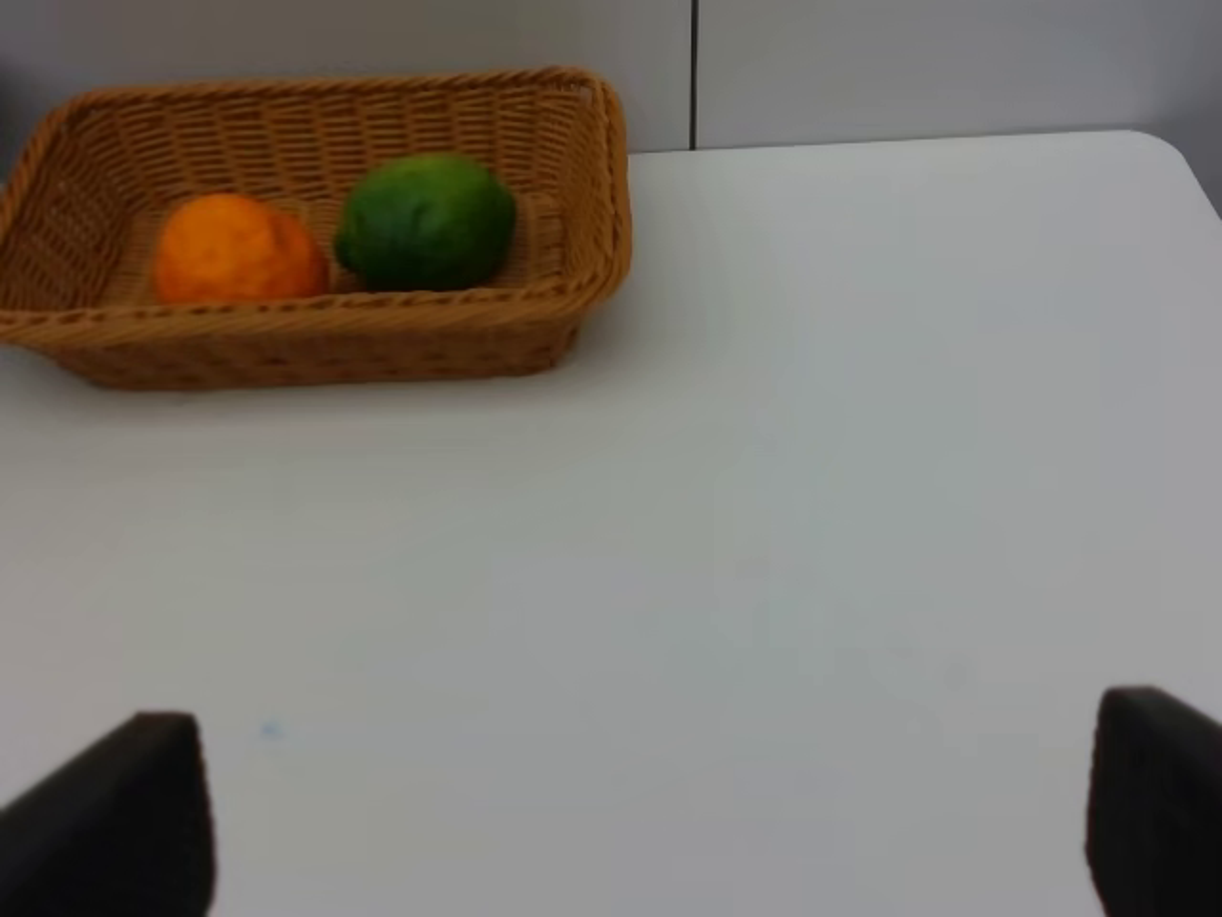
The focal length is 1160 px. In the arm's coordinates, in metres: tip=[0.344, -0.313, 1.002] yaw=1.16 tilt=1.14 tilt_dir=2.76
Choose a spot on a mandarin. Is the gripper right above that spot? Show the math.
Mandarin: pixel (216, 251)
Going straight down, the gripper lands: below the image
Offset right in the image ≈ -0.172 m
Offset up in the image ≈ 0.353 m
Image right, in the arm's axes = (cos(yaw), sin(yaw)) = (cos(1.16), sin(1.16)) = (0.399, 0.917)
Image up, in the arm's axes = (-sin(yaw), cos(yaw)) = (-0.917, 0.399)
Move = offset right * image right + offset up * image up = -0.172 * (0.399, 0.917) + 0.353 * (-0.917, 0.399) = (-0.392, -0.017) m
Goal = tip + move = (0.344, -0.313) + (-0.392, -0.017) = (-0.048, -0.330) m
Distance to move = sqrt((-0.392)^2 + (-0.017)^2) = 0.392 m
Lined up (within 0.02 m)? 0.392 >= 0.02, so no
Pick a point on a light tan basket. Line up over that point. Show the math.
Light tan basket: pixel (289, 352)
Going straight down, the gripper lands: below the image
Offset right in the image ≈ -0.147 m
Offset up in the image ≈ 0.332 m
Image right, in the arm's axes = (cos(yaw), sin(yaw)) = (cos(1.16), sin(1.16)) = (0.399, 0.917)
Image up, in the arm's axes = (-sin(yaw), cos(yaw)) = (-0.917, 0.399)
Move = offset right * image right + offset up * image up = -0.147 * (0.399, 0.917) + 0.332 * (-0.917, 0.399) = (-0.363, -0.002) m
Goal = tip + move = (0.344, -0.313) + (-0.363, -0.002) = (-0.019, -0.315) m
Distance to move = sqrt((-0.363)^2 + (-0.002)^2) = 0.363 m
Already lined up (within 0.02 m)? 0.363 >= 0.02, so no
